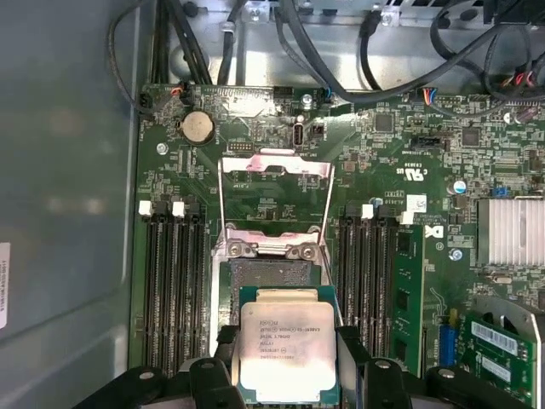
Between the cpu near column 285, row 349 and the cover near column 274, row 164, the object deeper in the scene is the cover.
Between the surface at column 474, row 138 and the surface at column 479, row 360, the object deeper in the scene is the surface at column 474, row 138.
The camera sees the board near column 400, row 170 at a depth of 22.3 centimetres.
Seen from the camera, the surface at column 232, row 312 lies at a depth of 21.5 centimetres.
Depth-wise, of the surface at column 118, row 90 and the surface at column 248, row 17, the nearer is the surface at column 118, row 90.
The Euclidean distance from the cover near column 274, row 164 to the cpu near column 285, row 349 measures 11.1 centimetres.
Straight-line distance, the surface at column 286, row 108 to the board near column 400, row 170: 8.6 centimetres.
